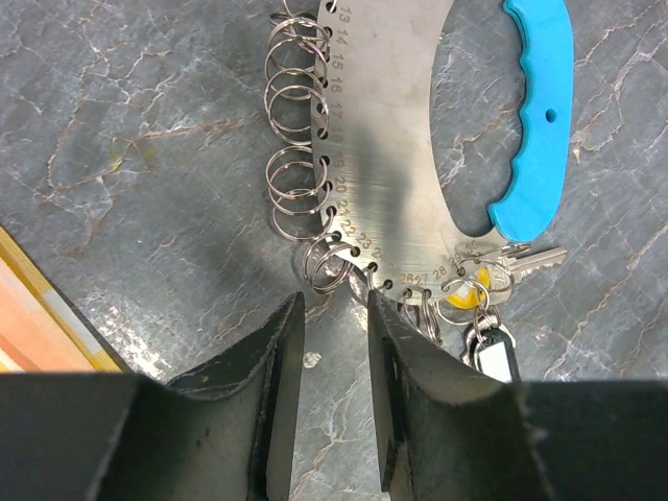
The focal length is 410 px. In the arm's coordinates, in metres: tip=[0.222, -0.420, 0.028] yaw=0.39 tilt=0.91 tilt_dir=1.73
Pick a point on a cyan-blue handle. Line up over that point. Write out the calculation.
Cyan-blue handle: pixel (520, 216)
Where the gripper would land: (325, 298)
Error right in the picture ≈ 0.088 m
Error up in the picture ≈ 0.033 m
Picture right, in the arm's axes = (cos(yaw), sin(yaw)) = (cos(0.39), sin(0.39)) = (0.925, 0.380)
Picture up, in the arm's axes = (-sin(yaw), cos(yaw)) = (-0.380, 0.925)
Move = error right × picture right + error up × picture up = 0.088 × (0.925, 0.380) + 0.033 × (-0.380, 0.925) = (0.069, 0.064) m
Target = tip + move = (0.222, -0.420) + (0.069, 0.064) = (0.291, -0.356) m
Distance to move = √(0.069² + 0.064²) = 0.094 m
Already lined up (within 0.02 m)? 0.094 ≥ 0.02, so no
